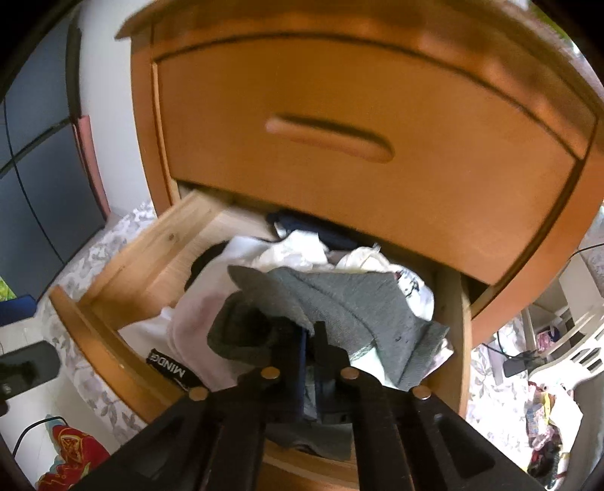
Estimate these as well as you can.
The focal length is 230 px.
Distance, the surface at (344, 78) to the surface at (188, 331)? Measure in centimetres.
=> About 20.2cm.
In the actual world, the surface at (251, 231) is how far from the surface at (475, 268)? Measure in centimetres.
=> About 28.3cm.
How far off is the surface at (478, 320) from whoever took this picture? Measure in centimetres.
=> About 19.2cm.
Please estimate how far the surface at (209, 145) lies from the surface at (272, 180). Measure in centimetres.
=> About 7.4cm.
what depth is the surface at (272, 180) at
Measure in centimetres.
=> About 19.1cm.
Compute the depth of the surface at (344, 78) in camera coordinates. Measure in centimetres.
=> About 11.2cm.
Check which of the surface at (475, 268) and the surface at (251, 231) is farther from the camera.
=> The surface at (251, 231).
